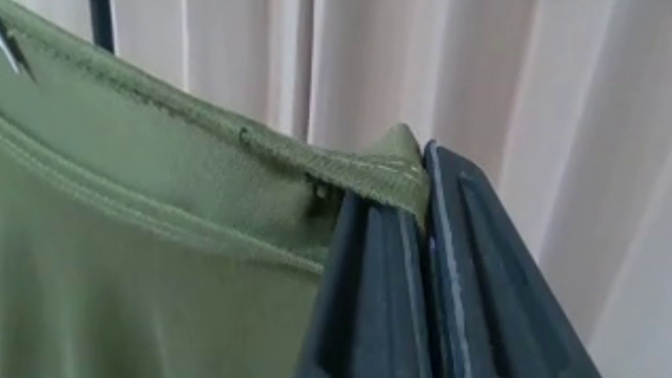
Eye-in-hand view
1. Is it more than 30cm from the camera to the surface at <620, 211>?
Yep.
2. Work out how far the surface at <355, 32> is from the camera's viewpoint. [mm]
Around 795mm.
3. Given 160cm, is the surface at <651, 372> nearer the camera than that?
Yep.
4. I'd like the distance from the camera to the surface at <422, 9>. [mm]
It's 735mm away.
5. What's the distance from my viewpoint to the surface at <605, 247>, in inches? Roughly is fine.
31in or so.
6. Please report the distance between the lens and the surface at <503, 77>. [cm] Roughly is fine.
I'd estimate 74cm.
